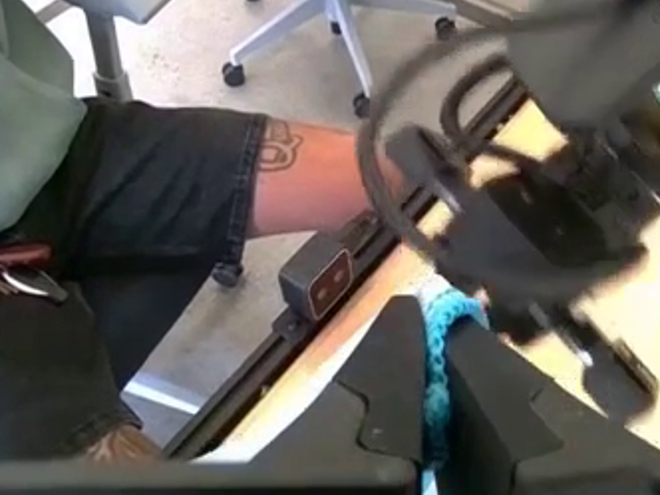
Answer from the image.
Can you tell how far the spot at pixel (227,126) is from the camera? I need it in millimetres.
795 millimetres
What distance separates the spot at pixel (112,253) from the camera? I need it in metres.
0.783 metres
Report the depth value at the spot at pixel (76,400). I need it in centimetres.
63.0 centimetres
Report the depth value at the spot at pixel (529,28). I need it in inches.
9.2 inches
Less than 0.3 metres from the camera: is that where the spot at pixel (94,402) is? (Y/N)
N
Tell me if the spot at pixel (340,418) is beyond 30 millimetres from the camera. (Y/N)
Y
